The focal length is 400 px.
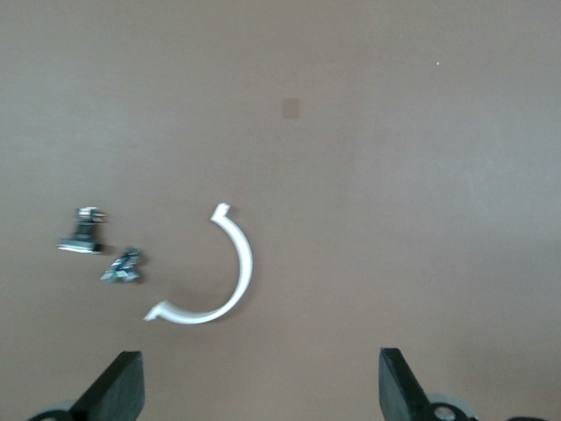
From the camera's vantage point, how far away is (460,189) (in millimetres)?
553

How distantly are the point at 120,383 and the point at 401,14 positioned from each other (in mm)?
586

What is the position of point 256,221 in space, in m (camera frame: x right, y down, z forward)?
(-0.034, 0.016, 0.578)

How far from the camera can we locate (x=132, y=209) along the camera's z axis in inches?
23.36

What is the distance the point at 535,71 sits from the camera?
54.3 centimetres

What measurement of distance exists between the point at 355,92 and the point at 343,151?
8.6cm

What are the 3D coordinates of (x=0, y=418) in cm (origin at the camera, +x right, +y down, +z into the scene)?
(-42.2, 31.4, 61.1)

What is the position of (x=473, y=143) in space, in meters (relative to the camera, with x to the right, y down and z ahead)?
(0.270, -0.093, 0.551)

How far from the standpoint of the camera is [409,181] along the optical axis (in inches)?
22.01

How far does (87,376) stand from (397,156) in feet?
1.830

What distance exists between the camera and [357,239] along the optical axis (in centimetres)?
56.6

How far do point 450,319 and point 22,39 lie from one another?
2.473 feet

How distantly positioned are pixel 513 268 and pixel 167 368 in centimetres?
51.4

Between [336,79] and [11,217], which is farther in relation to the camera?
[11,217]

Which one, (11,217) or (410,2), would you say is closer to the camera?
(410,2)

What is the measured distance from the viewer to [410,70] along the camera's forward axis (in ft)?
1.832

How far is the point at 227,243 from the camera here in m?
0.582

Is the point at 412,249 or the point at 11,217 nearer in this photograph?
the point at 412,249

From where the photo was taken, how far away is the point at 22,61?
0.607 meters

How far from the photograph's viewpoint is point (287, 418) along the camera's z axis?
57.4 centimetres

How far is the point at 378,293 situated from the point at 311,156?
0.710 feet
